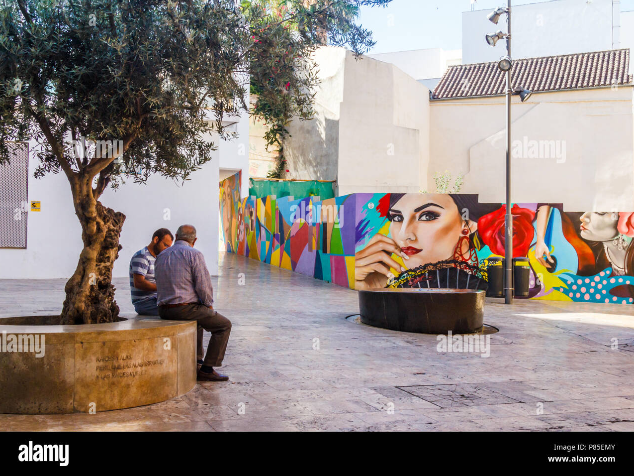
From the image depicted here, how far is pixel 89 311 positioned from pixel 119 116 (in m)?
1.90

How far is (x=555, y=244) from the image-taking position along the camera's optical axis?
608 inches

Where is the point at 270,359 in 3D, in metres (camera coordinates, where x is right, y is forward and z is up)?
(-0.56, 7.48, -1.48)

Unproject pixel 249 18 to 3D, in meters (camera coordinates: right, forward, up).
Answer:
(-0.67, 6.04, 2.16)

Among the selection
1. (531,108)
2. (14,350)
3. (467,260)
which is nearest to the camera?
(14,350)

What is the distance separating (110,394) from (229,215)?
2545 centimetres

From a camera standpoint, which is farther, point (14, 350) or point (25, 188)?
point (25, 188)

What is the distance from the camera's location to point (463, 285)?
51.8 feet

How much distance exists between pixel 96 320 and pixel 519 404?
4110mm

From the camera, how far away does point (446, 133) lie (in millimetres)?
28799

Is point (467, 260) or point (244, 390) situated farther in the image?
point (467, 260)

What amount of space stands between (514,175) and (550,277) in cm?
1213

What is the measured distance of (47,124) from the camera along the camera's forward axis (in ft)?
19.5

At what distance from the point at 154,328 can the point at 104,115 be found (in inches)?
80.0

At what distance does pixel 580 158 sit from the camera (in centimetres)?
2600

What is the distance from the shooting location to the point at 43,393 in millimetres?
4913

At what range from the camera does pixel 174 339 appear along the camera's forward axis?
5531mm

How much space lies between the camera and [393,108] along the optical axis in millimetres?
26079

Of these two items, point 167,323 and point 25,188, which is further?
point 25,188

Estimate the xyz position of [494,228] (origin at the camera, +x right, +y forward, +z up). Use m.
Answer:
(4.53, 15.63, 0.23)

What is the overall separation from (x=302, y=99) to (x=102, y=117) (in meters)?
2.14

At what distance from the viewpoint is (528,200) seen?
26.2 m

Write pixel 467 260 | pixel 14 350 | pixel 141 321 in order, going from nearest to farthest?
pixel 14 350 → pixel 141 321 → pixel 467 260
